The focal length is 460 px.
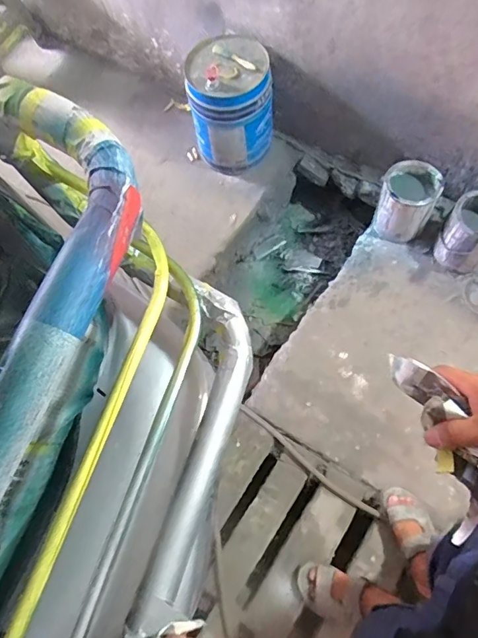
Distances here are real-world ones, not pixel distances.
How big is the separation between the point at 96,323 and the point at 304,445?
37.59 inches

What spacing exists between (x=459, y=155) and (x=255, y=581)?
4.708 ft

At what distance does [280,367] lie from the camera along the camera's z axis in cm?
142.1

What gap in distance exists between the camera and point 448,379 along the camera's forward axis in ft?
1.481

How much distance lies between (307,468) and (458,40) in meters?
1.198

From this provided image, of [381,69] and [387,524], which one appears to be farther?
[381,69]

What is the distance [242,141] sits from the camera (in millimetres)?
1593

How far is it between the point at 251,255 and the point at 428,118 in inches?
29.37

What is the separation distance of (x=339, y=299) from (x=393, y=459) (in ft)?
1.730

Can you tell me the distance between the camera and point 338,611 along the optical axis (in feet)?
3.356

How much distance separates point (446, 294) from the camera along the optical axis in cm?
151.1

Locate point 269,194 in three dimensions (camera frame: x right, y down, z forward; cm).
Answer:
(12.3, -49.9, 183.9)

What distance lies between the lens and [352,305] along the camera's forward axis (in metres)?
1.489

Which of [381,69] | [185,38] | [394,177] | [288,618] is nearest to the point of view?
[288,618]

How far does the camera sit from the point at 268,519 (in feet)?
4.052

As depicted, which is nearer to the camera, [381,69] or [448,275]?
[381,69]

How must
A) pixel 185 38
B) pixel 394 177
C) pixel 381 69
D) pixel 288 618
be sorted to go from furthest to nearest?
pixel 185 38 → pixel 394 177 → pixel 381 69 → pixel 288 618

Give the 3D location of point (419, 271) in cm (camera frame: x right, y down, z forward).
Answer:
(60.7, -15.9, 154.1)

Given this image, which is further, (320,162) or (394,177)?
(320,162)

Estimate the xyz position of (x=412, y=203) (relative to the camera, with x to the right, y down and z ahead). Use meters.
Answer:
(0.541, -0.360, 1.432)

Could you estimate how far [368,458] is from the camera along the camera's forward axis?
1290 millimetres

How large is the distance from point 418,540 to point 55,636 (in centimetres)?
89.9

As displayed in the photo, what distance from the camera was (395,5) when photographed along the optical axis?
1.181m
